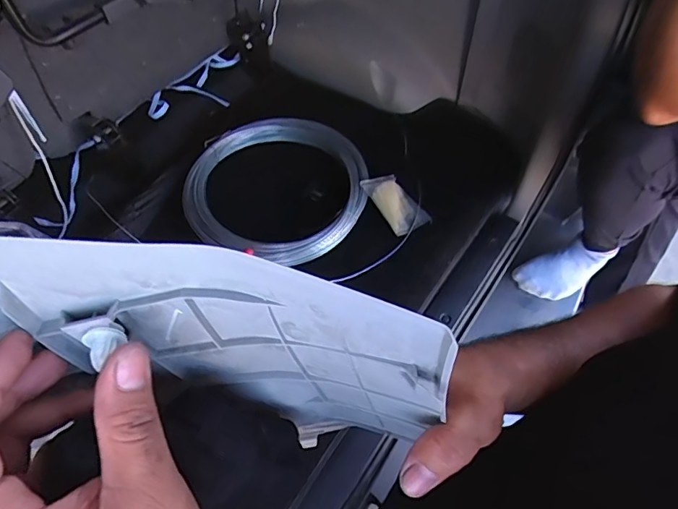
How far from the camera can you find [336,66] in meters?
1.28

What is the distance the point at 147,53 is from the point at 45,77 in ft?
0.82

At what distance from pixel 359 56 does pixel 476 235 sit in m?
0.69

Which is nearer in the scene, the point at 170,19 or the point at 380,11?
the point at 170,19

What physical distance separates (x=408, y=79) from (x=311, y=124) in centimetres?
37.6

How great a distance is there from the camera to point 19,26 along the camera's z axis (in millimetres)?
767

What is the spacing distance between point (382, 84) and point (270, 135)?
1.091 ft

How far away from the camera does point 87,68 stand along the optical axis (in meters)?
1.03

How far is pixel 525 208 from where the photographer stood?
3.577 feet

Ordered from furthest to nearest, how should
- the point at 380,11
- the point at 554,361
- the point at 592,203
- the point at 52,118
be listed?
1. the point at 380,11
2. the point at 52,118
3. the point at 592,203
4. the point at 554,361

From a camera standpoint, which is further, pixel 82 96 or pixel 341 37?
pixel 341 37

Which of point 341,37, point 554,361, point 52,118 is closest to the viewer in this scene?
point 554,361

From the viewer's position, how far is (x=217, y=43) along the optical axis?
4.318 feet

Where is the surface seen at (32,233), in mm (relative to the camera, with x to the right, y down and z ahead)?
(-629, -44, 973)

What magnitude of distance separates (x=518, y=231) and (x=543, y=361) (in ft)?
2.71

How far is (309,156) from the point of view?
114.1cm

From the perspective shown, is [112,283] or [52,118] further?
[52,118]

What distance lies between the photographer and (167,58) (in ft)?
3.93

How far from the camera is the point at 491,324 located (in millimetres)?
1044

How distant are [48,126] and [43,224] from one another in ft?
0.70

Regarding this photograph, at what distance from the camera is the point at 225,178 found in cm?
115.5

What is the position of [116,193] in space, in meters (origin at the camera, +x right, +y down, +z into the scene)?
(-0.559, -0.154, 1.193)

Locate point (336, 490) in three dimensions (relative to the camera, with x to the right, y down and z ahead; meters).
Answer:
(-0.004, 0.389, 0.782)
